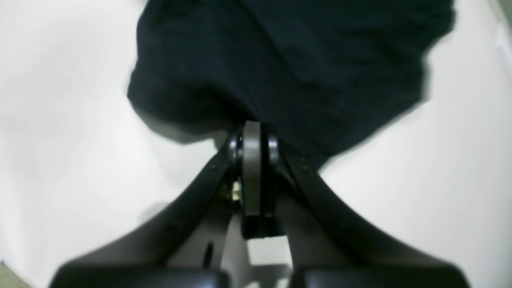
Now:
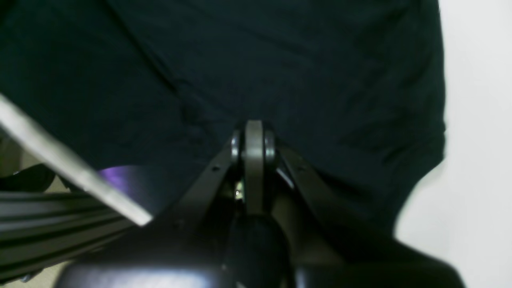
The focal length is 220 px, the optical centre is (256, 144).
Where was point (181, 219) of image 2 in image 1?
on the gripper
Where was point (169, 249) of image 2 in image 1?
on the gripper
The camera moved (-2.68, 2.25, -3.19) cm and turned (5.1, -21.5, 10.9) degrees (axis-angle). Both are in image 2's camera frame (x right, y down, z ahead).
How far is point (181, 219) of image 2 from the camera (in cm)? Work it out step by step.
Match in image 1: it moves with the camera, so can't triangulate
Depth by eye ~ 5.9 cm
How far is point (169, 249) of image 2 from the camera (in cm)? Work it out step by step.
Match in image 1: it moves with the camera, so can't triangulate
Depth by eye ~ 4.9 cm
